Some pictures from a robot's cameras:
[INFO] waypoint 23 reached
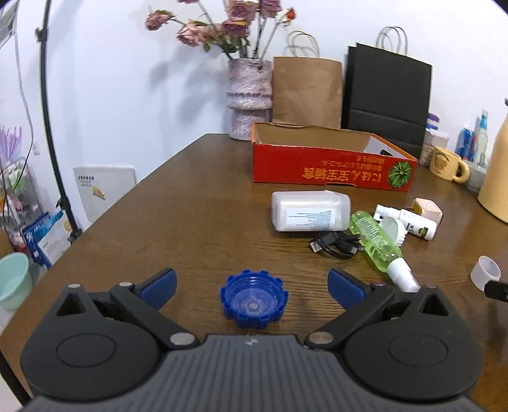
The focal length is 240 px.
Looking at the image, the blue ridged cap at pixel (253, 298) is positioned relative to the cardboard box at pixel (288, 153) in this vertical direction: down.
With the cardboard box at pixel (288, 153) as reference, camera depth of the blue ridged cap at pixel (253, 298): closer.
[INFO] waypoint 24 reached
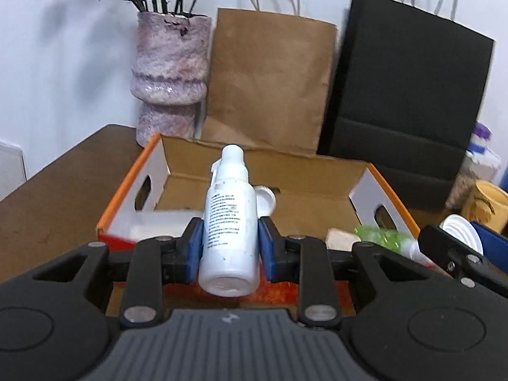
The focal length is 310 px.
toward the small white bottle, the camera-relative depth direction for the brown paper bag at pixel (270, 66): closer
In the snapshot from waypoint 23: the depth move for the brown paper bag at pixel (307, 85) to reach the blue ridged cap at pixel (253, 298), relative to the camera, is closer
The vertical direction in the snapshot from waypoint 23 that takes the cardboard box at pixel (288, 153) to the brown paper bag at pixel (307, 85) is up.
